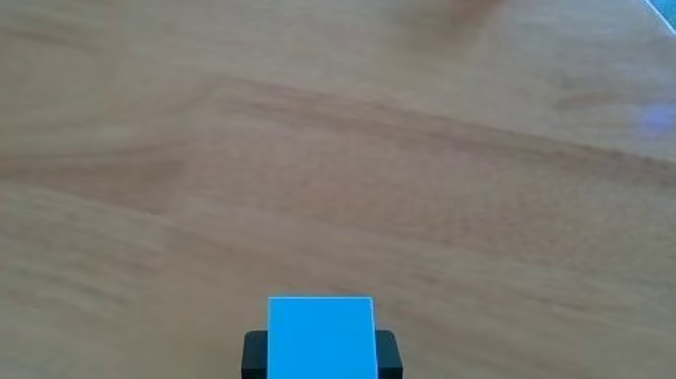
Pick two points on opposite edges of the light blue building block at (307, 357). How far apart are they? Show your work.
Actual size ~ 2.8 cm
Endpoints: (268, 357), (376, 357)
Size in the image = 376 - 268 = 108 px
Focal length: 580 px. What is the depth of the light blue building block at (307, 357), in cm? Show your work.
Distance = focal length * actual size / size in the image = 580 * 2.8 / 108 = 15.0 cm
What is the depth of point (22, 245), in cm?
22.4
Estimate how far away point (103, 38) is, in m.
0.28
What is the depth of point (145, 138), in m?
0.25
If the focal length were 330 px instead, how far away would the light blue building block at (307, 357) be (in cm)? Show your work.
Distance = focal length * actual size / size in the image = 330 * 2.8 / 108 = 8.6 cm
